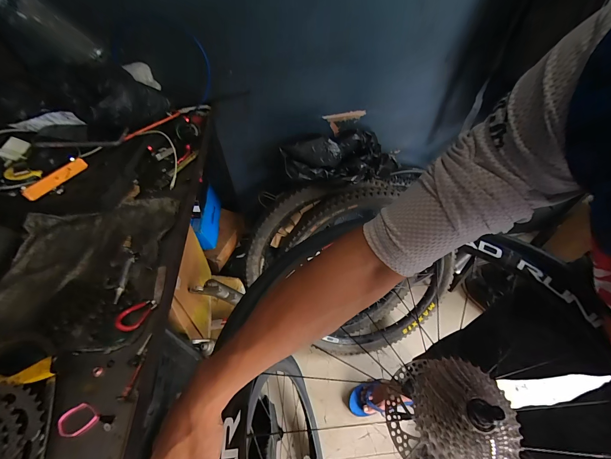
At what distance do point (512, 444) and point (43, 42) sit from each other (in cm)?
107.5

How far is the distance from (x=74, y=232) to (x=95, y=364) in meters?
0.28

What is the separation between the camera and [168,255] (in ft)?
1.52

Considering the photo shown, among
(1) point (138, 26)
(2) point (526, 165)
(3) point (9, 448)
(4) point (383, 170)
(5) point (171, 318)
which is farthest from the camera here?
(4) point (383, 170)

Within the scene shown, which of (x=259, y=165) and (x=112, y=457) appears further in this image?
(x=259, y=165)

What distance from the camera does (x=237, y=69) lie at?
68.2cm

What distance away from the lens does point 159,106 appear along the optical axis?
61.7cm

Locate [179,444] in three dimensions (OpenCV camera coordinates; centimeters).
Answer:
(-13.3, 22.8, 29.5)

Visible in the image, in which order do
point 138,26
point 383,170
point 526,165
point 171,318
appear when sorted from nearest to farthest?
point 526,165
point 171,318
point 138,26
point 383,170

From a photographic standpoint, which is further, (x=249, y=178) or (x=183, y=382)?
(x=249, y=178)

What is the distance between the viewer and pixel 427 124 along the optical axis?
0.93 metres

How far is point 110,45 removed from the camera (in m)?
0.64

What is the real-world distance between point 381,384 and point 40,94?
125.0 centimetres

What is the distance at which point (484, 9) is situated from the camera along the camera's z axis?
682 millimetres

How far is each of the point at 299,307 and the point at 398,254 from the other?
0.12 metres

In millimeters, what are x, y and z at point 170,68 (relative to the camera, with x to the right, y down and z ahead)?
(-393, -469, 810)

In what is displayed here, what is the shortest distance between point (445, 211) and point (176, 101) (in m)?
0.96

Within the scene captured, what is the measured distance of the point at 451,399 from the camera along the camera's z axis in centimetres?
34.0

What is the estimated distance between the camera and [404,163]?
1019 mm

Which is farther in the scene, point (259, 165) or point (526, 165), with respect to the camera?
point (259, 165)

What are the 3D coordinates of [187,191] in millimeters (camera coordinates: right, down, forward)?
(-250, -80, 589)

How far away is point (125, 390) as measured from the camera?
33.1 centimetres

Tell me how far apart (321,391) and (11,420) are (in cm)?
94.2
